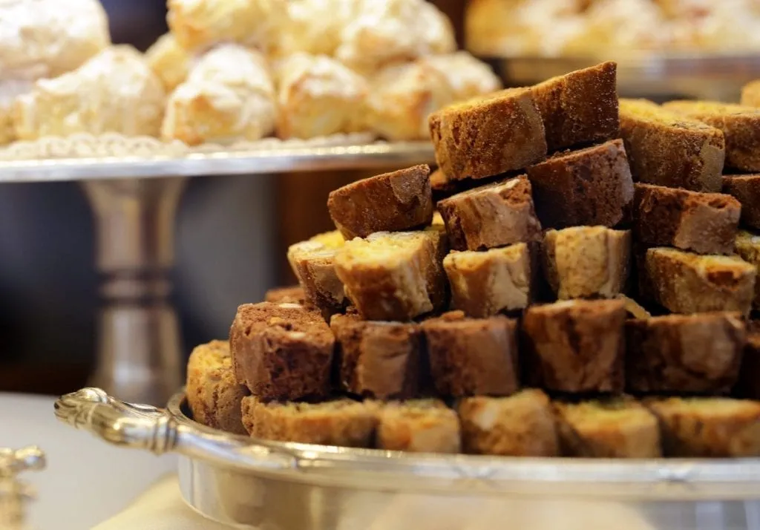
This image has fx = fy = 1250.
- The silver stand base @ (136, 288) from the point at (692, 202), distance? Give it in centimeters. Just the number.
= 26.7
- Estimate the camera's range to the point at (541, 139). Give it in centimeters. Just the number.
= 39.7
- How far is the point at (541, 139) to the biscotti slice @ (312, 421)? Give it in centimeters. Just the number.
= 11.7
- I wonder if the silver stand base is further away from the camera than the biscotti slice @ (312, 421).
= Yes
- Could you check if the point at (156, 356) is closer to the camera than 70 cm?
= Yes
- 64 cm — is the point at (692, 202) closer than that to the camera?
= Yes
